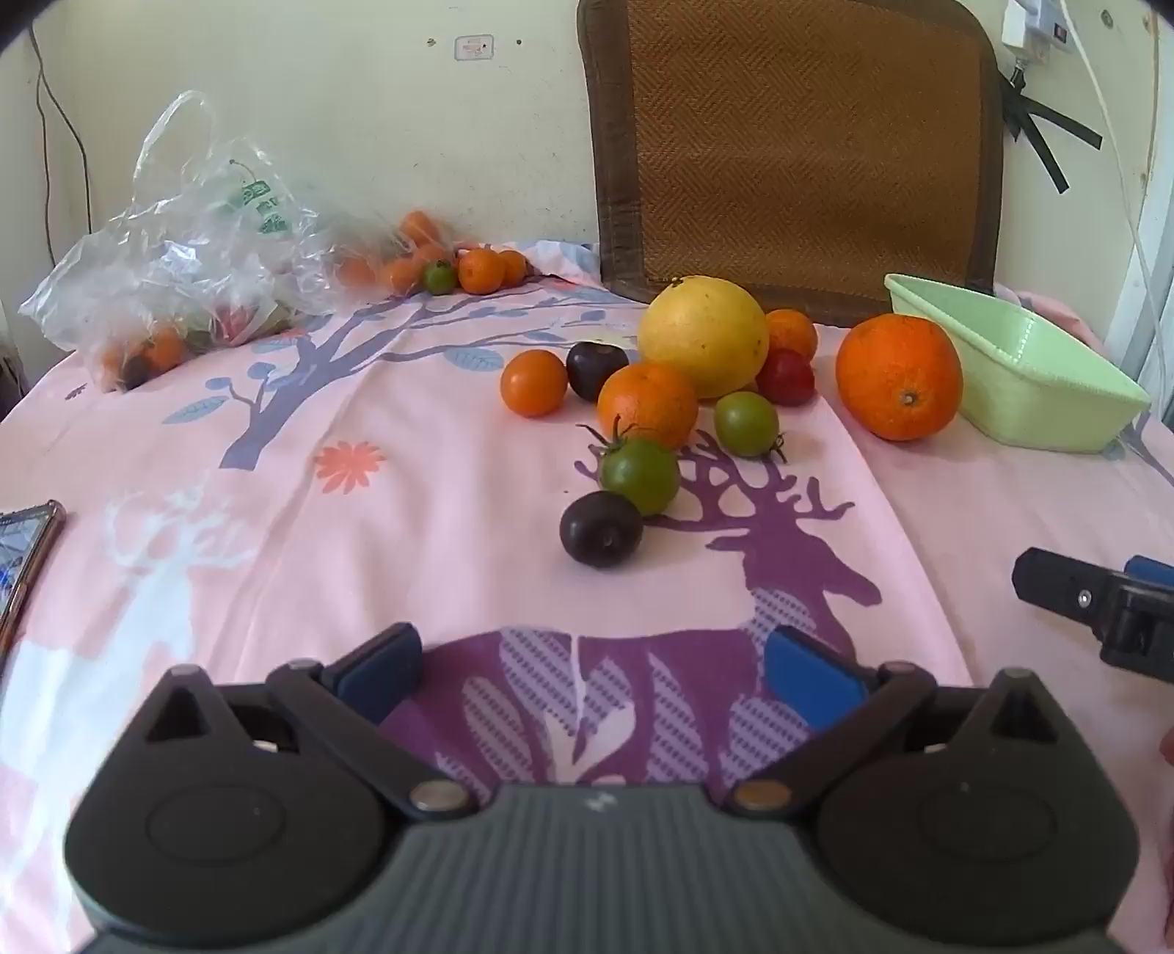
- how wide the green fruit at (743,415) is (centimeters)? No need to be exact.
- My estimate is 3 cm.
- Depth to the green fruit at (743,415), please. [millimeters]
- Close to 213 mm.
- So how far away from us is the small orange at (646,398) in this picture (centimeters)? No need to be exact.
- I'd say 21 cm.
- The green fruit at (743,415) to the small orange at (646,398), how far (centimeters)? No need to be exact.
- About 4 cm apart.
